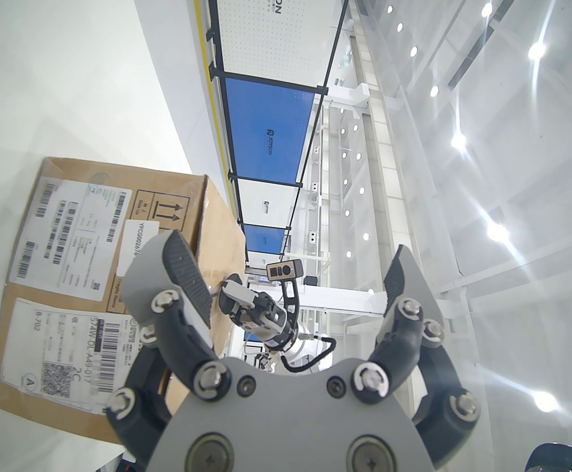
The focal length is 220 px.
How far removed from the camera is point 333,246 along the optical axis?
22.925 feet

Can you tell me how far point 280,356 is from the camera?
1.240ft

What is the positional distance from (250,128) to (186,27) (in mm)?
1096

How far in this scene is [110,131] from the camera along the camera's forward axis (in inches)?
10.54

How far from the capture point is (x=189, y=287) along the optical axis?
94mm

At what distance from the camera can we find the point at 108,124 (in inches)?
10.38

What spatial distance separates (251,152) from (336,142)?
5936 mm

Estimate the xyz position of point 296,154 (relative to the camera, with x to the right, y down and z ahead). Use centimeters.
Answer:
(6.0, -105.6, 275.0)

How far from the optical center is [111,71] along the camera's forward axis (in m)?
0.249

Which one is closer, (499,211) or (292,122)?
(292,122)

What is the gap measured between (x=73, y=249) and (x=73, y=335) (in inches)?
2.86

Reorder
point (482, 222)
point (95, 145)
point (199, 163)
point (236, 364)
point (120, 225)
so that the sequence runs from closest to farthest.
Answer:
point (236, 364) < point (120, 225) < point (95, 145) < point (199, 163) < point (482, 222)

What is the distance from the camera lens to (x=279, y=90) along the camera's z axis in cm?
209.4

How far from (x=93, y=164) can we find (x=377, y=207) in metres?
6.370

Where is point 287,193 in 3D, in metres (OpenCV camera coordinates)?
(-0.065, -0.673, 3.357)

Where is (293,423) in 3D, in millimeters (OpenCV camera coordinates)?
(0, 46, 51)

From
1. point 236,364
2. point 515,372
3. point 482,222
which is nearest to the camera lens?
point 236,364

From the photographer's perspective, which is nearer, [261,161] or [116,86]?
[116,86]

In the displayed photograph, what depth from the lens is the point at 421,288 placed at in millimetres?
89

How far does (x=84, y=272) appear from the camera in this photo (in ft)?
0.567

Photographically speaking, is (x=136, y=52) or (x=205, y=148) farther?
(x=205, y=148)

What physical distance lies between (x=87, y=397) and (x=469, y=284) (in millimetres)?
5206

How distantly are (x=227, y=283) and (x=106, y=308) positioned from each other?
0.489 feet
